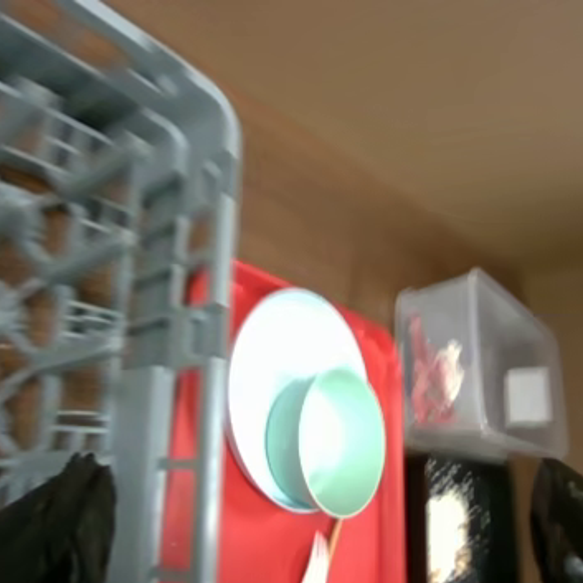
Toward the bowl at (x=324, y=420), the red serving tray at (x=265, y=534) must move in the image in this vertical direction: up.
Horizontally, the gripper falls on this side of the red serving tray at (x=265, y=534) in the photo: right
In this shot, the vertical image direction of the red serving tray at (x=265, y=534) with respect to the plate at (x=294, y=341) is down.
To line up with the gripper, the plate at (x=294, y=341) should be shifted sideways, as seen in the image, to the right.
